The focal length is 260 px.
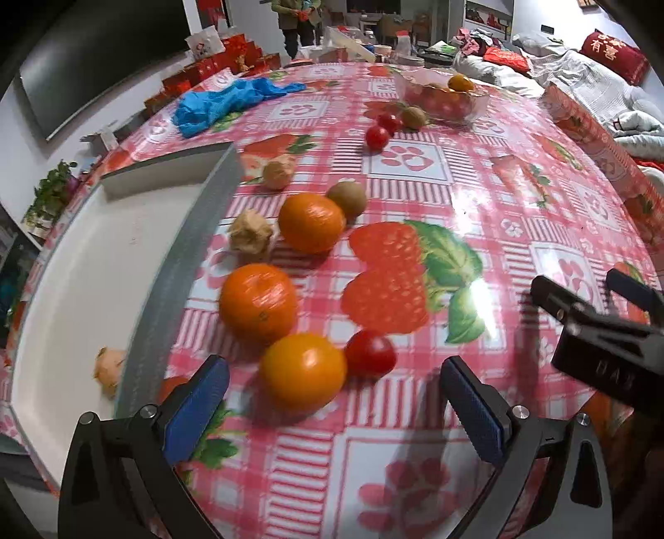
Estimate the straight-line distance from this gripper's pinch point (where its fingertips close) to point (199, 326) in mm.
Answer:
79

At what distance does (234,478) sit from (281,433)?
36 mm

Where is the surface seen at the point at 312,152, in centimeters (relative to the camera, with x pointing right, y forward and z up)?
(-2.0, 21.3, 12.0)

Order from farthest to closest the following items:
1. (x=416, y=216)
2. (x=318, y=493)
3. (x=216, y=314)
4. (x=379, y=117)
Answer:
(x=379, y=117)
(x=416, y=216)
(x=216, y=314)
(x=318, y=493)

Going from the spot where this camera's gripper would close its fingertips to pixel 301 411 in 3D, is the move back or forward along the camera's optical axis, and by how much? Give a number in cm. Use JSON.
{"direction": "back", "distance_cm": 3.9}

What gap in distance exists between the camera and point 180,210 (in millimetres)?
183

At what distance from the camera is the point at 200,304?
0.459 feet

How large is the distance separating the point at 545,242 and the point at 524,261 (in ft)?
0.122

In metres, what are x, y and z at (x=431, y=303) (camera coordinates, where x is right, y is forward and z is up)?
(0.052, 0.131, -0.010)

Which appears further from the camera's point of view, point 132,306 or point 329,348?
point 132,306

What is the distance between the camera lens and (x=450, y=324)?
124 mm

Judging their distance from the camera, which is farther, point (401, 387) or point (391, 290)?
point (391, 290)

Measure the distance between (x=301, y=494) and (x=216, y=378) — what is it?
0.066m

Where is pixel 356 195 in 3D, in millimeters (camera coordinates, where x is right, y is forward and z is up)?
(13, 149, 54)

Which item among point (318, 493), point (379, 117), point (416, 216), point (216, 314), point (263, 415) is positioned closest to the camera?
point (318, 493)

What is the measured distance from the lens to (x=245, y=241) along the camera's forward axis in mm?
140

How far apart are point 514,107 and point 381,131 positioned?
0.388m

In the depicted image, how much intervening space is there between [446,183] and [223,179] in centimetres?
17.3

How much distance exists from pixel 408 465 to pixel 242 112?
1.408ft

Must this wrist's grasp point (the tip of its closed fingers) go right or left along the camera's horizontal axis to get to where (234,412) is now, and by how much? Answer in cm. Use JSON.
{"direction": "left", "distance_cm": 4.9}

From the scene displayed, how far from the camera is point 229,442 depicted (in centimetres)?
10.0

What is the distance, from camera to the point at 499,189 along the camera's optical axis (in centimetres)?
17.8

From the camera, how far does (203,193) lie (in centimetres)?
14.2

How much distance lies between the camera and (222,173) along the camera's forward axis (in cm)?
16.1

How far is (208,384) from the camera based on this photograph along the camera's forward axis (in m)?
0.088

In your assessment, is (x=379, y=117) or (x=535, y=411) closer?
(x=535, y=411)

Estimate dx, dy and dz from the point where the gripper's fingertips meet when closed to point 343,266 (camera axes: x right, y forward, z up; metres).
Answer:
(0.005, 0.016, 0.045)
